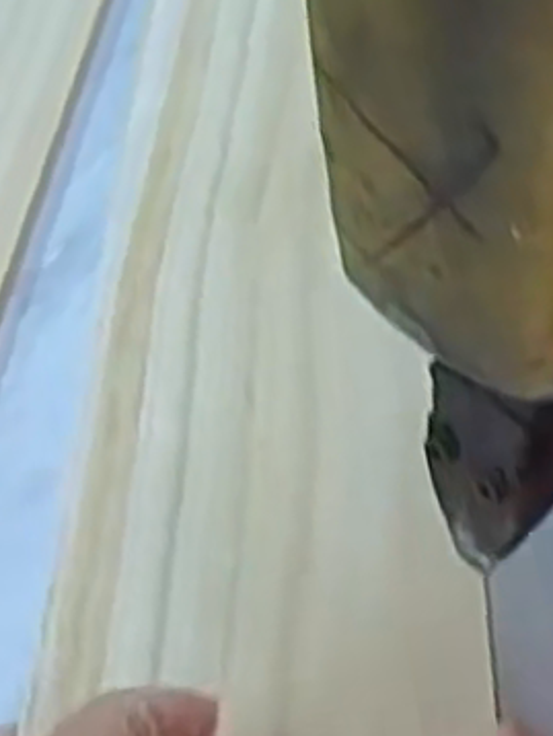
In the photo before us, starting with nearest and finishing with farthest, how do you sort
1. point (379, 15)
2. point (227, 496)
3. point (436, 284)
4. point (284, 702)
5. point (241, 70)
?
point (379, 15) < point (436, 284) < point (284, 702) < point (227, 496) < point (241, 70)

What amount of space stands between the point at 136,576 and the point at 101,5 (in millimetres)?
324

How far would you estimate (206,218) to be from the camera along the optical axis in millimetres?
383

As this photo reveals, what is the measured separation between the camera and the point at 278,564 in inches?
11.79

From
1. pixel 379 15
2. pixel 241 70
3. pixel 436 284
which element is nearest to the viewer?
pixel 379 15

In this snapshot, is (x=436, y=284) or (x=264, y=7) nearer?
(x=436, y=284)

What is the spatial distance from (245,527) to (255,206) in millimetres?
112

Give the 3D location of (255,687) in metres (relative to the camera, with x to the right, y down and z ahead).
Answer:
(-0.004, 0.066, 0.283)

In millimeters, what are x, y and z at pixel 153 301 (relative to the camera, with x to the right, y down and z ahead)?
(-34, -19, 361)

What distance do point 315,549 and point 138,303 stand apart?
0.322 feet

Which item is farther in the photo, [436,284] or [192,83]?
[192,83]

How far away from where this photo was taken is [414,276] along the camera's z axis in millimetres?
214

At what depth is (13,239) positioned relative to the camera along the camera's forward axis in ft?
1.59

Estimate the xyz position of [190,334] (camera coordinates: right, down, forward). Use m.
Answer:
(-0.023, -0.009, 0.349)

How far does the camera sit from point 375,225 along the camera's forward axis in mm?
217

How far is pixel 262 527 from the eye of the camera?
0.31 meters

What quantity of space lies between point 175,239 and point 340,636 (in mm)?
138

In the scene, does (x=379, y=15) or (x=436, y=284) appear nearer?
(x=379, y=15)

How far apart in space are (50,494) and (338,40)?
226 millimetres

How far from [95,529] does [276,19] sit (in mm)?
190

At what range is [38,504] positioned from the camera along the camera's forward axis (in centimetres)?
39.2

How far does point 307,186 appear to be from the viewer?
377 millimetres

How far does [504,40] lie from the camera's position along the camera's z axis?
0.17 metres
